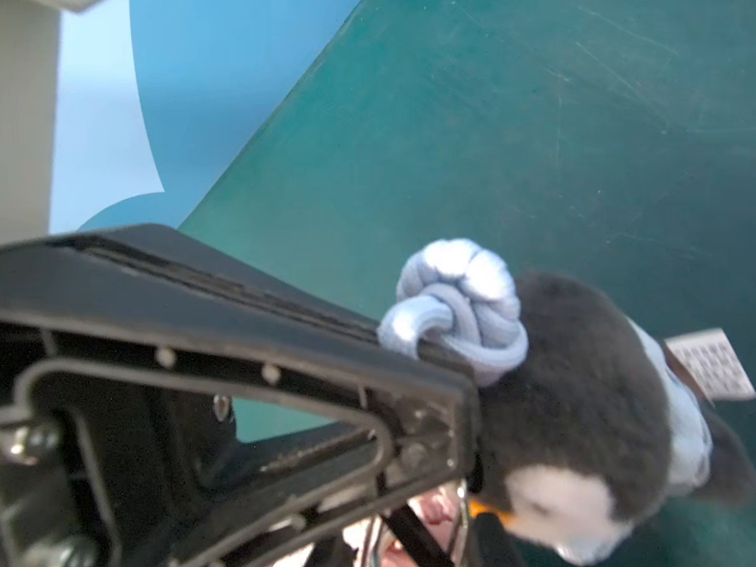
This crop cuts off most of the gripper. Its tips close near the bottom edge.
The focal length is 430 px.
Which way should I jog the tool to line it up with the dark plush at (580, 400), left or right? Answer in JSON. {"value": "right"}
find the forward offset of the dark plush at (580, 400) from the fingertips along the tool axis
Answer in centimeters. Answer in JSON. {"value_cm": 1.3}
